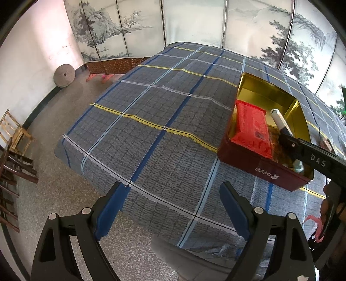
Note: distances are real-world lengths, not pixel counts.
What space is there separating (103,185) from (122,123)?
0.121 metres

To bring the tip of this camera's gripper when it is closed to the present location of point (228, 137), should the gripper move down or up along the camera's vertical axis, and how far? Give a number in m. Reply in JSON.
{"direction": "up", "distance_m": 0.047}

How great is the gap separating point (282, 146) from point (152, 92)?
288 mm

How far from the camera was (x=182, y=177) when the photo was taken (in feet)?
0.591

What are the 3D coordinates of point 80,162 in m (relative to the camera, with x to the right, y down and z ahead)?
(-0.173, 0.030, 0.205)

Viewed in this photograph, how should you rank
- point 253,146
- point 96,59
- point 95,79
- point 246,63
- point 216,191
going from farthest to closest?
point 95,79 > point 96,59 > point 246,63 > point 216,191 > point 253,146

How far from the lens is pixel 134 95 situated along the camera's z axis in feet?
0.953

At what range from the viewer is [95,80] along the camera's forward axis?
1.654m

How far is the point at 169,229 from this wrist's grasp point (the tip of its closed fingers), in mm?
74

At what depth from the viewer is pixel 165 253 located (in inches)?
10.73

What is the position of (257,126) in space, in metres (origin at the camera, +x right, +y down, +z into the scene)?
(0.120, -0.028, 0.158)

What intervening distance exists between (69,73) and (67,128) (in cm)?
147.1

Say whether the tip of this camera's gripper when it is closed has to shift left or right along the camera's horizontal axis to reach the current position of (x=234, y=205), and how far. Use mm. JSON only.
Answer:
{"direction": "right", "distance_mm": 42}

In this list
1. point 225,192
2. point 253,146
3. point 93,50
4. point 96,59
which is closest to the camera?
point 225,192

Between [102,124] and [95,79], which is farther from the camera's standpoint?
[95,79]

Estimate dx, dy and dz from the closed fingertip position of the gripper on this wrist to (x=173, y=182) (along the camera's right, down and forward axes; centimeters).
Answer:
(0.2, 1.3, 4.7)

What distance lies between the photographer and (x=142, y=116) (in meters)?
0.249

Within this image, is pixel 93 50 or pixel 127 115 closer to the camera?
pixel 127 115

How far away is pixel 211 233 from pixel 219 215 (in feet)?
0.081

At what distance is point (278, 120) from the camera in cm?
16.9

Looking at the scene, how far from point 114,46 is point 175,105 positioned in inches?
59.61

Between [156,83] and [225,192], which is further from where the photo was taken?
[156,83]

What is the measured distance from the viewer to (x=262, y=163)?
0.489 feet

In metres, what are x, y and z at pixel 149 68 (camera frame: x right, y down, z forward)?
(-0.072, -0.251, 0.367)

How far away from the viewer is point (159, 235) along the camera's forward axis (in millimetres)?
152

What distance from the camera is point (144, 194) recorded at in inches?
6.75

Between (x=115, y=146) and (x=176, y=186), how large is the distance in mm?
125
